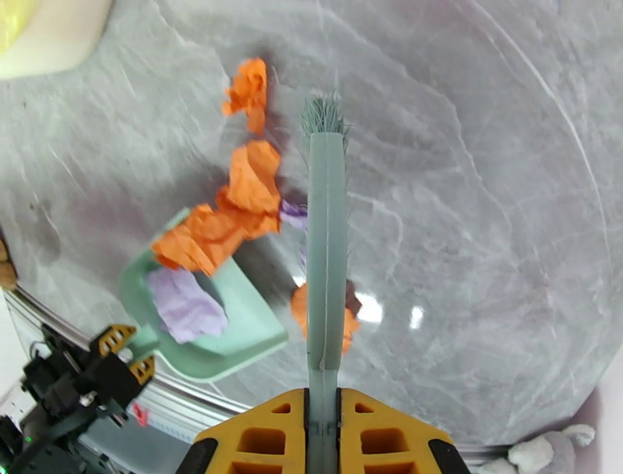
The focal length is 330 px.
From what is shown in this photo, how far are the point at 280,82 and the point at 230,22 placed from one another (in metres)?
0.081

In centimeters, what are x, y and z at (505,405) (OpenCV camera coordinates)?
(23.2, 21.0, 31.9)

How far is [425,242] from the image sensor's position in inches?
10.80

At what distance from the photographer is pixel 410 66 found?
0.753ft

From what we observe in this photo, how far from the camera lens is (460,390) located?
1.050 feet

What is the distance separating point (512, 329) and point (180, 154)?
0.375 m

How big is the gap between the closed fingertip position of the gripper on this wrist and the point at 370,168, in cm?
20.6

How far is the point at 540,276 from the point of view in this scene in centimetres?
26.3

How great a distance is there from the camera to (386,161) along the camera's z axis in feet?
0.848

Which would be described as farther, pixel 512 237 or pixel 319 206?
pixel 512 237

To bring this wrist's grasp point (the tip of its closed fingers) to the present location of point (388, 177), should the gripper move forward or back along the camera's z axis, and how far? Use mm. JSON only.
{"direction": "forward", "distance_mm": 172}

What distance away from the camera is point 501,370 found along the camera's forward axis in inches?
11.94

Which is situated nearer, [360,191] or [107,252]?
[360,191]

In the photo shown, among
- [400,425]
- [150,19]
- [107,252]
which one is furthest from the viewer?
[107,252]

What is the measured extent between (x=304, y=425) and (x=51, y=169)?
471 millimetres

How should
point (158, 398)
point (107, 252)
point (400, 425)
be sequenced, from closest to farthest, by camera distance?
point (400, 425), point (107, 252), point (158, 398)

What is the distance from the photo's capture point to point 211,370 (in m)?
0.302

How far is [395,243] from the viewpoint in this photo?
0.279 m

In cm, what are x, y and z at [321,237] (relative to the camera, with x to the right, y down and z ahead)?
(0.0, 0.0, 7.8)

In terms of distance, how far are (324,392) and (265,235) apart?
0.230 metres

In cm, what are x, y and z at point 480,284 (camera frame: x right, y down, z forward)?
(14.9, 4.3, 27.7)

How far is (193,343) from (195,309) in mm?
51

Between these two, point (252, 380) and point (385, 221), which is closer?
point (385, 221)

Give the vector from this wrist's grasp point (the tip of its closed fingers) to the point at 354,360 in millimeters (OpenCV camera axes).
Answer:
(34, 78, 236)

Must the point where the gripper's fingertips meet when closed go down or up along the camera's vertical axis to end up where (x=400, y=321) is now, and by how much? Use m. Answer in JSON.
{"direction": "down", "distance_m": 0.031}

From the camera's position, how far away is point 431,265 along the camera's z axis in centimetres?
27.9

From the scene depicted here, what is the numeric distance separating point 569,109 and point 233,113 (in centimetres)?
30.7
